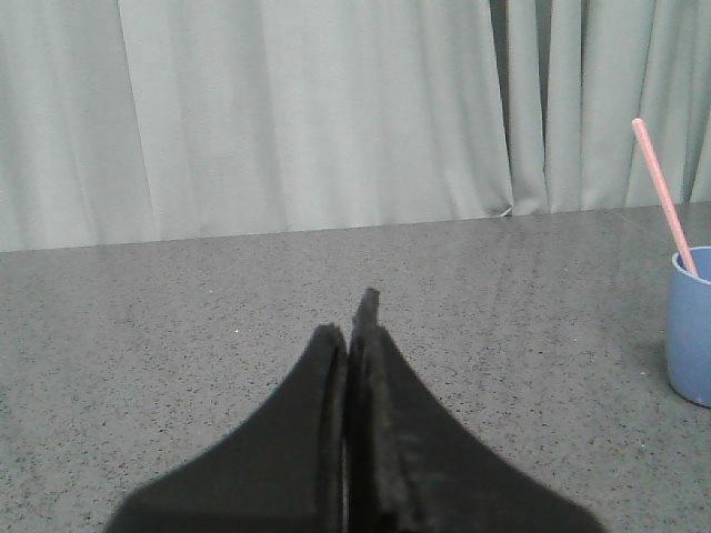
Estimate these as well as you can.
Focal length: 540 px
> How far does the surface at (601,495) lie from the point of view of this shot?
I'd say 34.2 centimeters.
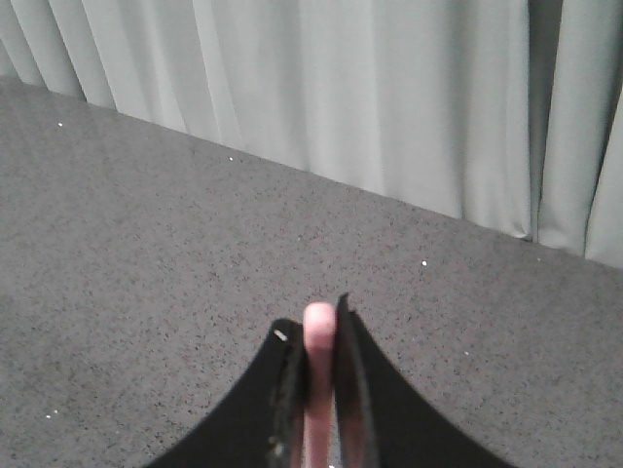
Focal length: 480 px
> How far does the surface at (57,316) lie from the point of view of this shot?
I'd say 55.7 centimeters.
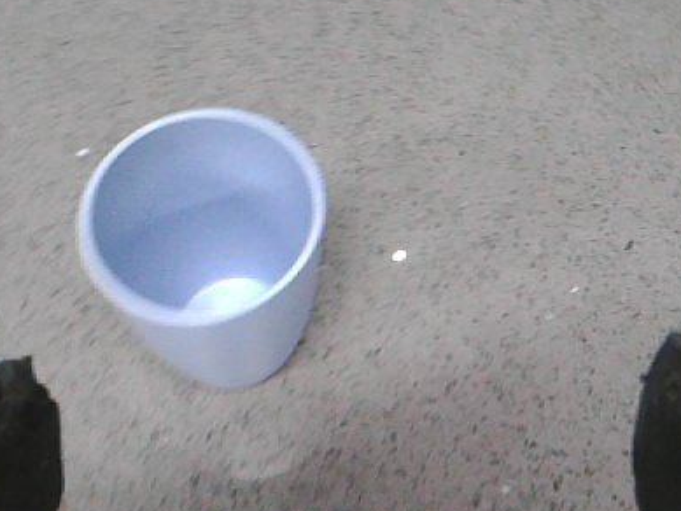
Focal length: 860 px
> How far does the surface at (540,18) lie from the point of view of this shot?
I'd say 46.0 centimeters.
